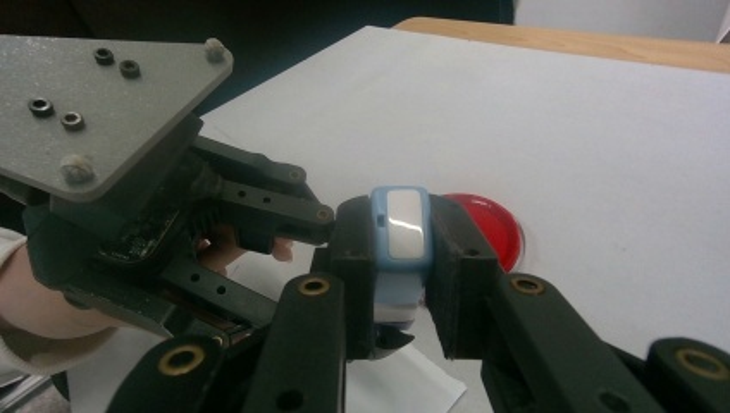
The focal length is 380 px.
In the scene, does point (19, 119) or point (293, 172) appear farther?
point (293, 172)

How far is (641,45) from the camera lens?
39.1 cm

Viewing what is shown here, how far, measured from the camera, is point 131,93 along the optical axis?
0.091 m

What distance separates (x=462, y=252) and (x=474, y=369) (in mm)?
133

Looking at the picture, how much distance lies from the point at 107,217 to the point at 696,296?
0.246 meters

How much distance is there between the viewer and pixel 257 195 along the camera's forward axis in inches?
5.89

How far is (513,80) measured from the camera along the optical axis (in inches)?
14.40

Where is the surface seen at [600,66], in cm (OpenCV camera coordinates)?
(22.0, -13.0, 34.6)

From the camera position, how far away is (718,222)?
20.5 cm

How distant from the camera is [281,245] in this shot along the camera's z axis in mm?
175

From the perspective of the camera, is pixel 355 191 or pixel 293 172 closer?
pixel 293 172

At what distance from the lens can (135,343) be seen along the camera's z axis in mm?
243

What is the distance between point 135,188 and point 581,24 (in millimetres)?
1747

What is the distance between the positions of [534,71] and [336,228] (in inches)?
14.14

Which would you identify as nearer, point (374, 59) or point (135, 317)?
point (135, 317)

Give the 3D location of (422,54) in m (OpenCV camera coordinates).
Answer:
(0.072, -0.187, 0.460)

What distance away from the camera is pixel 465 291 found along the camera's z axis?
73 mm

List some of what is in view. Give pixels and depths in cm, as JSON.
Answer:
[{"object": "small blue-and-white box", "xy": [400, 250], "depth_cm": 8.8}]
